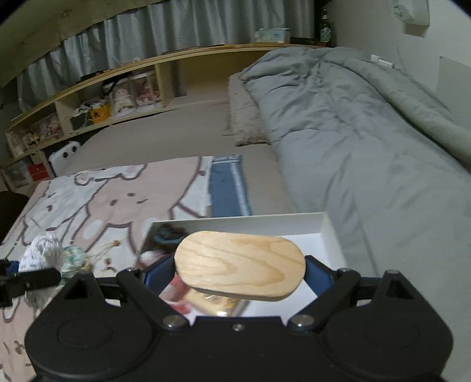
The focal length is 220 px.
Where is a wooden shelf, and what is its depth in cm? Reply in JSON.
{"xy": [162, 84], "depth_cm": 94.6}
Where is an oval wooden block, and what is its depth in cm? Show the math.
Position in the image: (239, 266)
Opposite edges: (174, 260), (305, 271)
Apparent size = sqrt((305 - 174)^2 + (271 - 260)^2) = 131 px
True size: about 7.5 cm
Distance from the camera = focal length * true size / apparent size = 220 * 7.5 / 131 = 12.6 cm
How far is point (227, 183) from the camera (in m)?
0.527
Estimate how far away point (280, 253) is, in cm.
12.4
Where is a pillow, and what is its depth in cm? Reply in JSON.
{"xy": [244, 117], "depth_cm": 72.3}
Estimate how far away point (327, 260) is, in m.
0.345
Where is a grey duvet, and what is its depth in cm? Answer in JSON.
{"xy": [353, 132], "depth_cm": 44.4}
